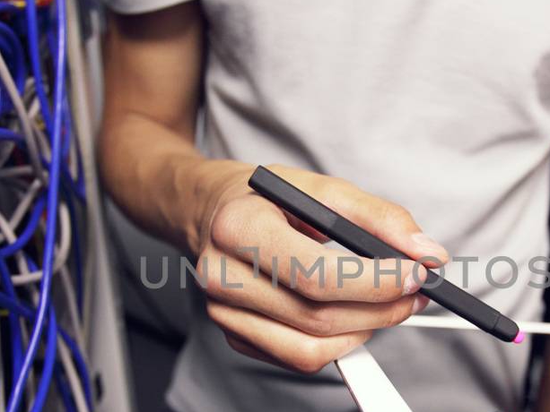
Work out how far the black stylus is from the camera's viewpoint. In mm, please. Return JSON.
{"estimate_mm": 233}
